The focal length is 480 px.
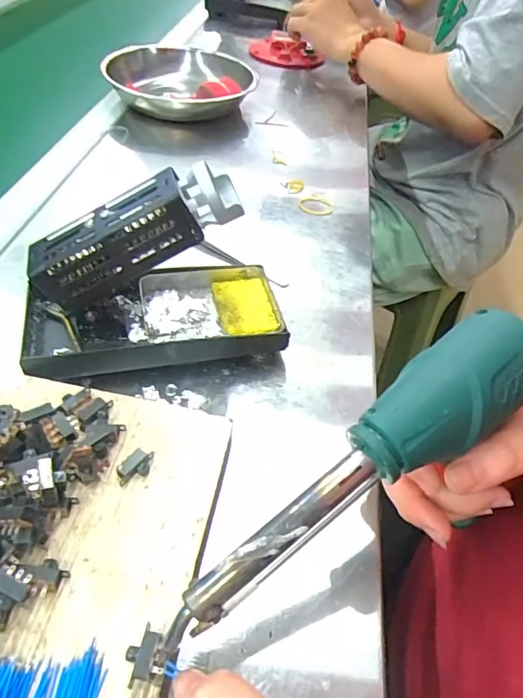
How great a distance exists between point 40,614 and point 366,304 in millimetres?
291

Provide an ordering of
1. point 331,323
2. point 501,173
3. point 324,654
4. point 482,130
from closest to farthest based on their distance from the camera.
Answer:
point 324,654 → point 331,323 → point 482,130 → point 501,173

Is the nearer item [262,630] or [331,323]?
[262,630]

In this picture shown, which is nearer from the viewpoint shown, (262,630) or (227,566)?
(227,566)

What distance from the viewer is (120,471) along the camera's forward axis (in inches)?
9.59

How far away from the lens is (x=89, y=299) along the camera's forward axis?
28.7 cm

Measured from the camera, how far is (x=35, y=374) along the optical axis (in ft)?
0.94

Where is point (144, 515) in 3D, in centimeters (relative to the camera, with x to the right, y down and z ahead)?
(-5.7, 8.1, 23.4)

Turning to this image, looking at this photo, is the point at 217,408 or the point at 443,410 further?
the point at 217,408

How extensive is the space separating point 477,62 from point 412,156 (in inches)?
9.36

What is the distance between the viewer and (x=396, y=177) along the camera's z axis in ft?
2.56

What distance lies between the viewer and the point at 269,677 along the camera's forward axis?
20.9 centimetres

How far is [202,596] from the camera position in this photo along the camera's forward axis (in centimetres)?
17.3

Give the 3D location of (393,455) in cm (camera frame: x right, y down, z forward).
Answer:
(5.0, 4.1, 18.4)

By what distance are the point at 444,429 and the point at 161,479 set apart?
14.2 centimetres

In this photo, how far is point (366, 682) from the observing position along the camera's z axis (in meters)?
0.21

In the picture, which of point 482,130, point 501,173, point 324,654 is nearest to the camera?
point 324,654

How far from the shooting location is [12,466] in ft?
0.76

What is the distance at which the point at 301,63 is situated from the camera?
75.4 cm

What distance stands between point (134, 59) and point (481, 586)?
65.9cm

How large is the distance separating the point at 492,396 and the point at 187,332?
197mm

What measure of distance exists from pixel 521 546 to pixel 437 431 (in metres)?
0.12

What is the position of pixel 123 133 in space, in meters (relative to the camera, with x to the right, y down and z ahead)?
(-0.157, -0.245, 0.550)
